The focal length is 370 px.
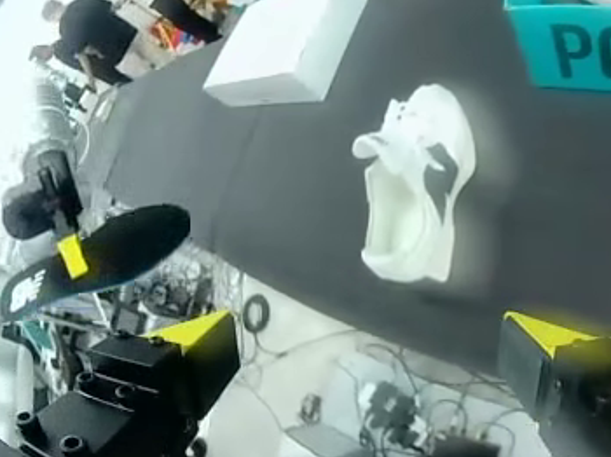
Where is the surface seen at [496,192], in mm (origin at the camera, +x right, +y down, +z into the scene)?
(246, -43, 430)

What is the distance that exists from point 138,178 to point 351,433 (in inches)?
48.44

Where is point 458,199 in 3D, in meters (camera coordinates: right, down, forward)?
(0.205, -0.037, 0.466)

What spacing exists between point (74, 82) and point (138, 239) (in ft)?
5.199

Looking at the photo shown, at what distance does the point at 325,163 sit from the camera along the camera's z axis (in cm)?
65.7

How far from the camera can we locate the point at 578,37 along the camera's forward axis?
0.284m

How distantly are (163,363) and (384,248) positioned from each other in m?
0.389

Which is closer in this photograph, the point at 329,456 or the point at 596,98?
the point at 596,98

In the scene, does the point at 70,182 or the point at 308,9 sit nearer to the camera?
the point at 70,182

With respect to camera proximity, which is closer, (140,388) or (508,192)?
(140,388)

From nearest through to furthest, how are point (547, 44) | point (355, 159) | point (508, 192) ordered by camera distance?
1. point (547, 44)
2. point (508, 192)
3. point (355, 159)

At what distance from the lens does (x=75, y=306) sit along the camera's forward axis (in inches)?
75.14

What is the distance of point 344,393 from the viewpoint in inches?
49.09

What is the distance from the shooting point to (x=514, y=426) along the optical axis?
0.832 metres

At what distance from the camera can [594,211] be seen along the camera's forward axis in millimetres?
335

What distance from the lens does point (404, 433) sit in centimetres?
102.1

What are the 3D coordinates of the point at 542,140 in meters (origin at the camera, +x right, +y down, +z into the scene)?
(0.305, -0.111, 0.398)

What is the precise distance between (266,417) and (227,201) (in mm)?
1228

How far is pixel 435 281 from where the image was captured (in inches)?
18.15

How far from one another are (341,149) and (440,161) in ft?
0.780

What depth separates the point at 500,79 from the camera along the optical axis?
0.458 meters

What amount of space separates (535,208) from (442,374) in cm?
82.1

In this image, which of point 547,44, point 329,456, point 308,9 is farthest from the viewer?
point 329,456
